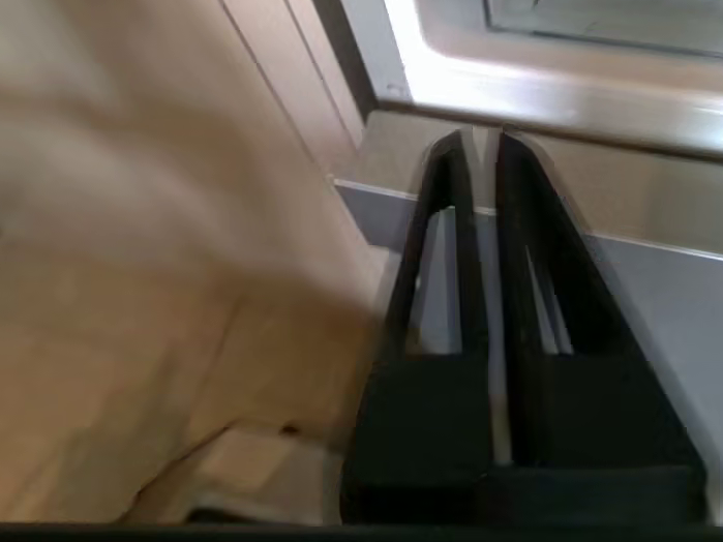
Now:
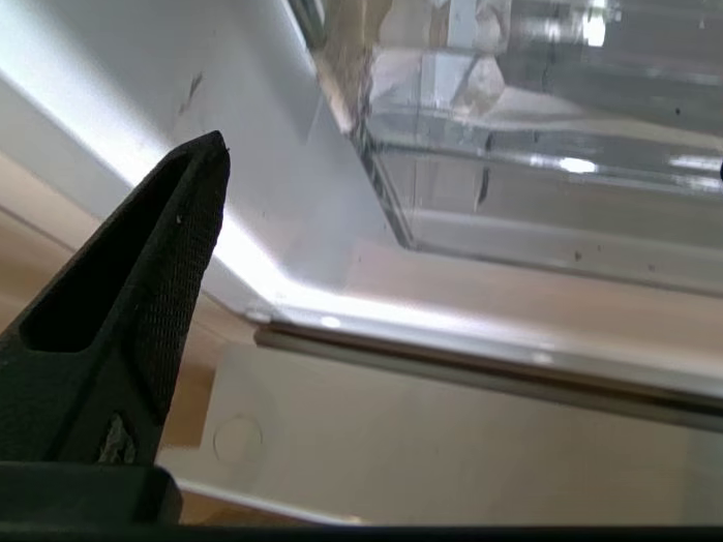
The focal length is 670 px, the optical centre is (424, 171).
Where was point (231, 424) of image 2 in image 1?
[384, 154]
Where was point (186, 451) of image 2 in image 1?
[356, 168]
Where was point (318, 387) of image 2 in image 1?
[439, 134]
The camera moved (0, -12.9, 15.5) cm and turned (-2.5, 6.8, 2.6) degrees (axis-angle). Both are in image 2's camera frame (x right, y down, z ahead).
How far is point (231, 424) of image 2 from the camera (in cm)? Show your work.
Match in image 1: (384, 154)
Lens distortion: small
With the camera's turn undone = (384, 154) rotated by (2.5, -6.8, -2.6) degrees = (302, 128)
Disparity in y = 128 - 424 = -296 px
Pixels from centre = 128 - 171 = -43 px
Depth = (focal length · move down - pixels from centre · move ahead) / disparity = (670 · (-12.9) - (-43) · 15.5) / (-296) = (-8643 - (-666.5)) / (-296) = -7976.5 / (-296) = 26.9 cm
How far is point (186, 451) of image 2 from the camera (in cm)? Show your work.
Match in image 1: (356, 168)
Lens distortion: small
With the camera's turn undone = (356, 168) rotated by (2.5, -6.8, -2.6) degrees = (273, 143)
Disparity in y = 143 - 451 = -308 px
Pixels from centre = 143 - 171 = -28 px
Depth = (focal length · move down - pixels from centre · move ahead) / disparity = (670 · (-12.9) - (-28) · 15.5) / (-308) = (-8643 - (-434)) / (-308) = -8209 / (-308) = 26.7 cm
